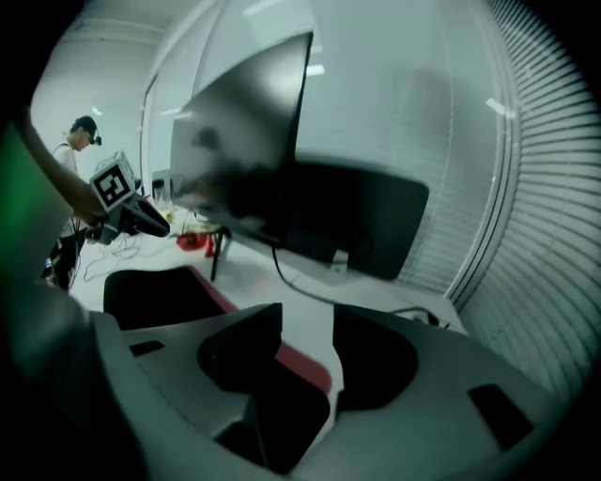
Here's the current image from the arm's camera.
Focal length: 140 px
**Question:** What's the distance to point (228, 277) from the camera position, in cm? Roughly is fine.
**Answer:** Looks like 31 cm.

**Question:** Please estimate how far point (228, 277) lies from point (226, 301). Give it in cm. Roughly is fine.
**Answer:** Around 7 cm, point to point.

**Question:** depth of point (209, 254)
Give it in cm. Roughly is fine.
**Answer:** 36 cm, roughly.

**Question:** What's the camera depth reading for point (292, 246), in cm? Roughly is fine.
**Answer:** It's 41 cm away.

**Question:** Give the depth of point (386, 282) relative to the camera. Give it in cm. Roughly is fine.
**Answer:** Looks like 33 cm.

**Question:** Guess how far point (226, 301) is from the lens. Give it in cm. Roughly is fine.
**Answer:** The depth is 26 cm.

**Question:** What's the distance from my viewpoint to point (194, 249), in cm? Roughly is fine.
**Answer:** The camera is 38 cm from point (194, 249).

**Question:** Tell me the distance from the viewpoint to point (393, 302). Give it in cm. Roughly is fine.
**Answer:** Looks like 29 cm.

